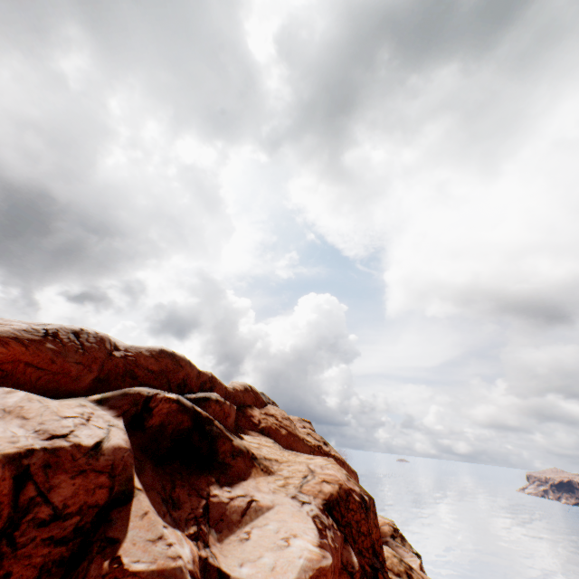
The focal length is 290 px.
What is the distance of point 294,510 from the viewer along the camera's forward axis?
16422mm

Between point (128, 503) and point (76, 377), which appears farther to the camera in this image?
point (76, 377)

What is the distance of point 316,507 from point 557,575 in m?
98.1

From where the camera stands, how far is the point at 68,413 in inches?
589

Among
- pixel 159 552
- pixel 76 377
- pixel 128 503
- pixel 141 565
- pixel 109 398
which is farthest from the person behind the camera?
pixel 76 377

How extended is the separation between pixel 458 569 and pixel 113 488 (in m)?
91.9

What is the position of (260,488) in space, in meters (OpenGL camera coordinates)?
(-1.83, -12.39, -18.06)

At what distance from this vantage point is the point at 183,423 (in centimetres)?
1902

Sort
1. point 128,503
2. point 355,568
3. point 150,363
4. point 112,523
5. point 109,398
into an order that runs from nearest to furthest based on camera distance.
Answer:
point 112,523 → point 128,503 → point 355,568 → point 109,398 → point 150,363

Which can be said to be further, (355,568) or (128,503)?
(355,568)

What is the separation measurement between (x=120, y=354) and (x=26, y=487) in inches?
538

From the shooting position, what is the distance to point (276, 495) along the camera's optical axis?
17.7 metres

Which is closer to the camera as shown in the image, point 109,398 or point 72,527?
point 72,527

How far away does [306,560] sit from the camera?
1278 cm

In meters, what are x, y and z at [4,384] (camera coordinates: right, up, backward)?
(-17.69, -5.88, -18.00)

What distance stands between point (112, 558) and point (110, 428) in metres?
6.35

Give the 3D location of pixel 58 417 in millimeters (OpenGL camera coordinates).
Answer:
(-11384, -6305, -14258)

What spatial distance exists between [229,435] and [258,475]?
131 inches

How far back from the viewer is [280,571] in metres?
12.3

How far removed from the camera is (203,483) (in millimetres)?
16406

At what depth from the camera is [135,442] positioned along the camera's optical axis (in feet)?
55.4

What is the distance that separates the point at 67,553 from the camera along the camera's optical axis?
428 inches

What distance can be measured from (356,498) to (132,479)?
14355 millimetres
